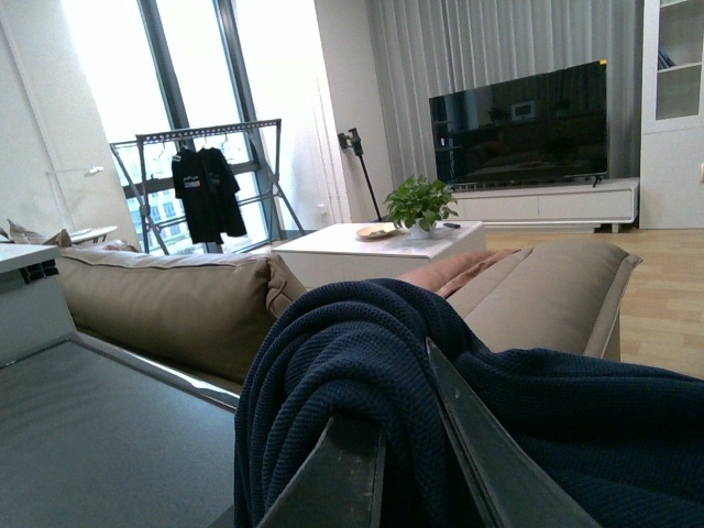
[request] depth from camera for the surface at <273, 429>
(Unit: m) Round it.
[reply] 0.08
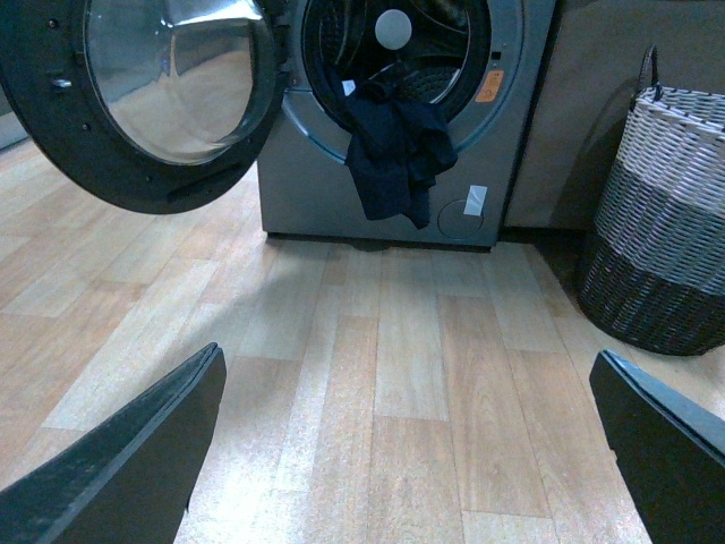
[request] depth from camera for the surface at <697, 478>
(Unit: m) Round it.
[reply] 0.07
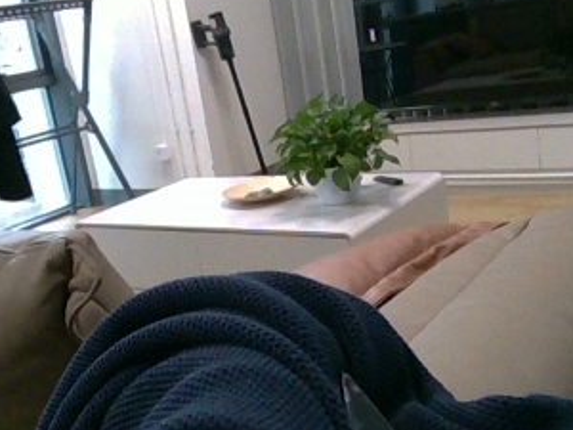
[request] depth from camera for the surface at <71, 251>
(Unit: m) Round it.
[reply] 0.63
